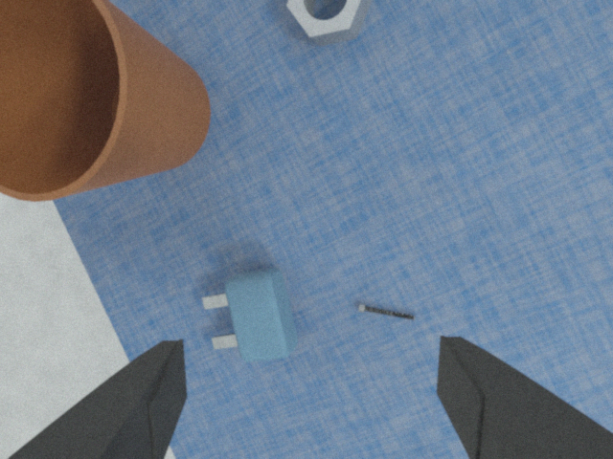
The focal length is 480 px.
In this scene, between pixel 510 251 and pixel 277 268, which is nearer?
pixel 510 251

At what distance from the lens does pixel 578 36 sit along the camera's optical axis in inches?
7.94

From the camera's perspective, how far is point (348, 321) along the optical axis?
24.4 centimetres

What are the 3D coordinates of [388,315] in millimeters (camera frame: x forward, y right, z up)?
(238, 41, -43)

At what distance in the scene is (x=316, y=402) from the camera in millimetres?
254

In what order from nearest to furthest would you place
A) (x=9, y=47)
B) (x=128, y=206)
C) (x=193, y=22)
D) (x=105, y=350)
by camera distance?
(x=9, y=47) → (x=193, y=22) → (x=128, y=206) → (x=105, y=350)

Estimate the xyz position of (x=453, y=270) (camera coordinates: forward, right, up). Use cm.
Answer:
(22.6, 7.0, -1.9)

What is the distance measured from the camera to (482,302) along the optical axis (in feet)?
0.735

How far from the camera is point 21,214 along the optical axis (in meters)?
1.103

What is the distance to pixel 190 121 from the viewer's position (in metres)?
0.230

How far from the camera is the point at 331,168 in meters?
0.238

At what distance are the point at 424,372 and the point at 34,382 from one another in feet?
3.912

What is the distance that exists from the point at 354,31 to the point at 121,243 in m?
0.175

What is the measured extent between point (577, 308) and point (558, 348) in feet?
0.066

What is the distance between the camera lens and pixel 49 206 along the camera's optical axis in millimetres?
1077

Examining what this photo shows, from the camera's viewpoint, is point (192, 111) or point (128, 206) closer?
point (192, 111)
